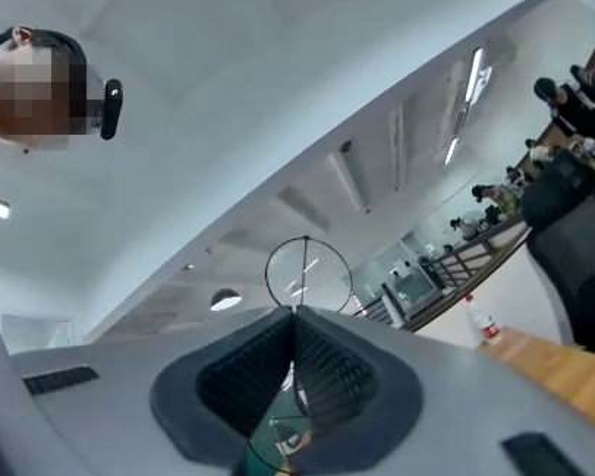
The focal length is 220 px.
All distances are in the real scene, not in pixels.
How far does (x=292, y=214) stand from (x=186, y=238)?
2.842 m

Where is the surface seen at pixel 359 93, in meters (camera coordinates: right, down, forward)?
(0.414, -0.920, 1.208)

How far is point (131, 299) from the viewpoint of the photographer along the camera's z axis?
1.795 metres

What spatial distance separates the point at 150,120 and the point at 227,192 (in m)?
1.472

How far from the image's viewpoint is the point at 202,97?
1.846 m

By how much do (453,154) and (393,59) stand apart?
16.121ft

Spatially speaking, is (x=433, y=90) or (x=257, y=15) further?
(x=433, y=90)

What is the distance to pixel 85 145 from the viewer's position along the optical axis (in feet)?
5.437

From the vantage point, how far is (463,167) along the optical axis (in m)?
4.520

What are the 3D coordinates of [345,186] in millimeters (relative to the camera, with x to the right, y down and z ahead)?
(992, -1044, 4431)

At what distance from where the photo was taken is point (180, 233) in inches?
63.39

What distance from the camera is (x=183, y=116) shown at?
6.268 feet

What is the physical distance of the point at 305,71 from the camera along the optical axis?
4.623 ft

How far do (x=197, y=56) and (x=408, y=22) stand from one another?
6.310ft

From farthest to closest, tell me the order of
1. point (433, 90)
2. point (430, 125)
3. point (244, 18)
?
point (430, 125) > point (433, 90) > point (244, 18)

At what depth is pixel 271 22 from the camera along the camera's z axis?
154.0 centimetres

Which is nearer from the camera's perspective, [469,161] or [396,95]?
[396,95]
